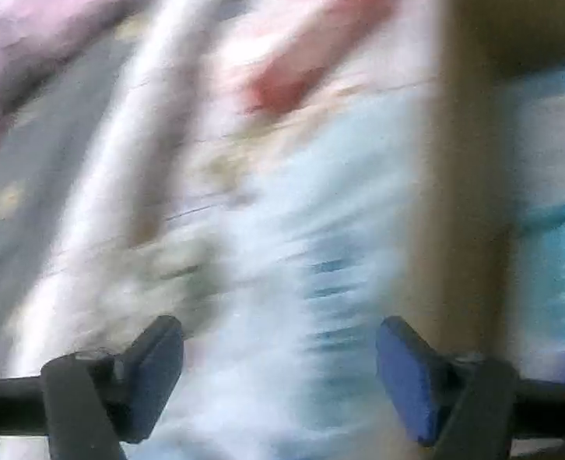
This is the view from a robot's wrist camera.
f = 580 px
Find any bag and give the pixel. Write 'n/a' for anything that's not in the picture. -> (323, 231)
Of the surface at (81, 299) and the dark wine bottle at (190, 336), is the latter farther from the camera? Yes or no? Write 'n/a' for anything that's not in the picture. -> n/a
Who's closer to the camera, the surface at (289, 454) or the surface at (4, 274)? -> I'd say the surface at (289, 454).
